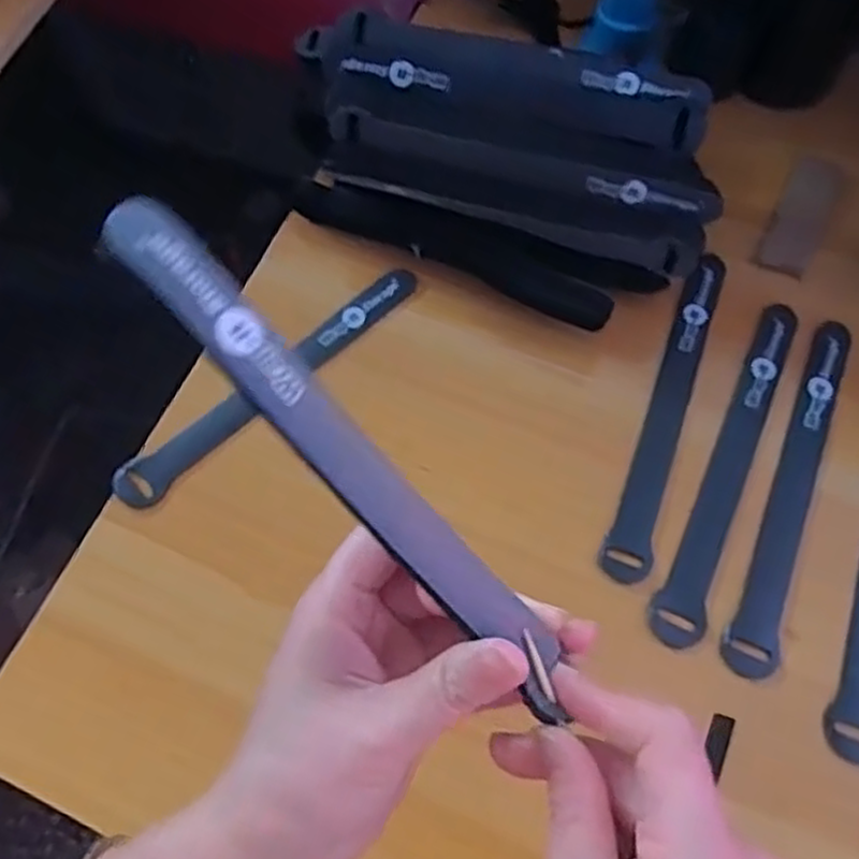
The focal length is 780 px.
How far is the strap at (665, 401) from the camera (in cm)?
41.2
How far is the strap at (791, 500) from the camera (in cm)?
39.1
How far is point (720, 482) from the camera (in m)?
0.397
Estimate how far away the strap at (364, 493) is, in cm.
22.7
